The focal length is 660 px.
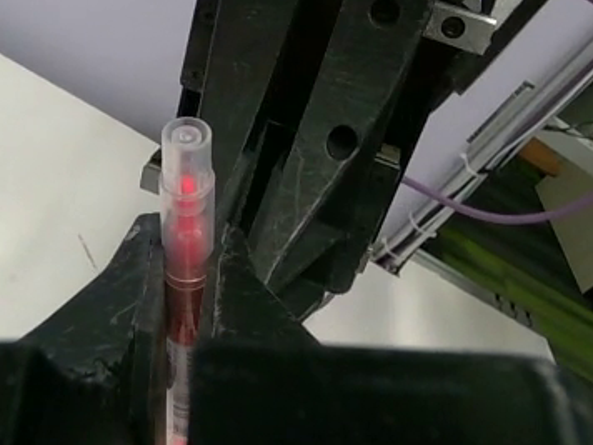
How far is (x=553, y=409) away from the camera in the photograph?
35mm

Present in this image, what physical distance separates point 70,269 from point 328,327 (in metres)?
0.31

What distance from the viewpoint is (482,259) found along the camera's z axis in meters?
3.10

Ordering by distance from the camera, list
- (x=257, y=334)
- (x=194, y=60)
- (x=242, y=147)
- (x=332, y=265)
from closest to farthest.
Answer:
(x=257, y=334) → (x=242, y=147) → (x=194, y=60) → (x=332, y=265)

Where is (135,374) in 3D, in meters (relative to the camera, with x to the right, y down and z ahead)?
(-0.017, 0.016, 0.069)

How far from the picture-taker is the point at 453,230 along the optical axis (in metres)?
3.15

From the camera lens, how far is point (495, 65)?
771mm

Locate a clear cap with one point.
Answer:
[185, 195]

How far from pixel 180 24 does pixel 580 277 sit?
10.441ft

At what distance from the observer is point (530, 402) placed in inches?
1.37

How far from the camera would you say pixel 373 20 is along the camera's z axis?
0.16m

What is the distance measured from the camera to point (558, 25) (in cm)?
73.8

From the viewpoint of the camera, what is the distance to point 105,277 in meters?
0.10

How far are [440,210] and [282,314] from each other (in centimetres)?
81.6

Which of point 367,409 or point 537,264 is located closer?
point 367,409

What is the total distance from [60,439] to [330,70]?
5.01 inches

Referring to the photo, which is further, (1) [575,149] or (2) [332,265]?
(1) [575,149]

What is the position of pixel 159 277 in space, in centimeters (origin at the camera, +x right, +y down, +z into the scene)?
(-2.3, 0.9, 10.8)
